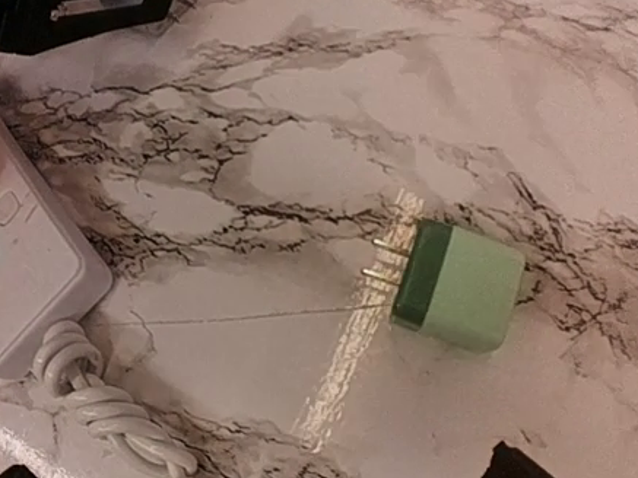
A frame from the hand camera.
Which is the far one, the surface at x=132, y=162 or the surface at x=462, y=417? the surface at x=132, y=162
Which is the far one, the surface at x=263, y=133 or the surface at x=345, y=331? the surface at x=263, y=133
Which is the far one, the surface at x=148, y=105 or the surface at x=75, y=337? the surface at x=148, y=105
